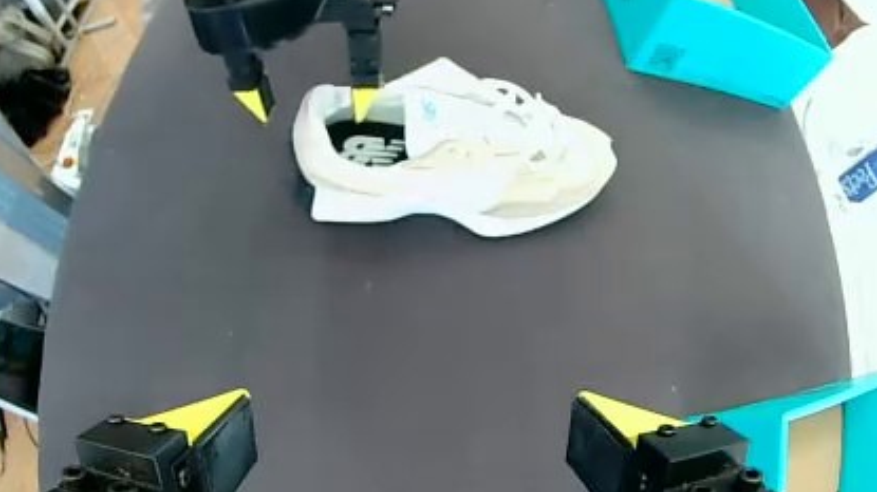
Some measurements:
Operator: If you rotated this photo by 180 degrees, would the white shoe be the lower of the two, compared with the teal shoebox?
Robot: no
Operator: Would it be wrong to deny that the white shoe is to the right of the teal shoebox, from the camera's perspective?
Robot: no
Operator: From the camera's view, which of the two is not the rightmost: the teal shoebox or the white shoe?
Robot: the white shoe
